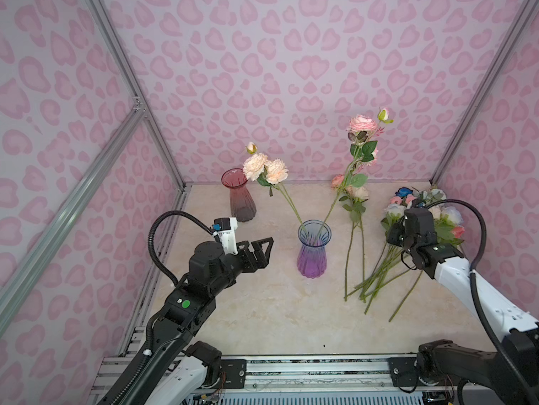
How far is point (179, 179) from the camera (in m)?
1.232
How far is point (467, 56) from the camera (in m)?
0.860
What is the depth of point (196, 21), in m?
0.789
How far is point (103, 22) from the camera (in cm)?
74.8
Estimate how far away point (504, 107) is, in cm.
86.2
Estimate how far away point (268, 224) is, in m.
1.086
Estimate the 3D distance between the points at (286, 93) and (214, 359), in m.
0.849
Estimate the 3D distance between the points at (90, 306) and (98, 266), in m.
0.111
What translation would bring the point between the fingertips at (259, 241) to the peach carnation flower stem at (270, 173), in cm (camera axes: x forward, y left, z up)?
-2.1, -3.0, 18.3
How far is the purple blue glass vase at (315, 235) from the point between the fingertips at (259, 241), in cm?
18.8
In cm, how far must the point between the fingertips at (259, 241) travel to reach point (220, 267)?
19.2
